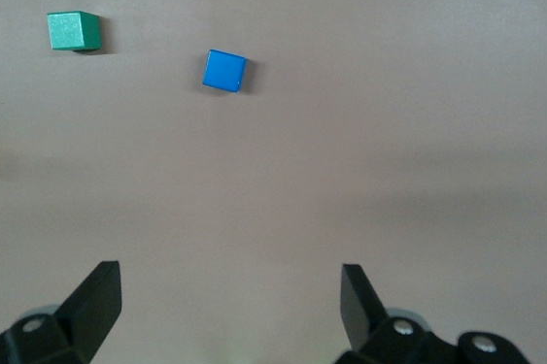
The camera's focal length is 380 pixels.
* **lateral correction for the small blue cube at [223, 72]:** Left
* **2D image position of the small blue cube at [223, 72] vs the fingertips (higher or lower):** Higher
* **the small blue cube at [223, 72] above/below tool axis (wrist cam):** Up by 106 millimeters
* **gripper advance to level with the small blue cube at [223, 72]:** 361 millimeters
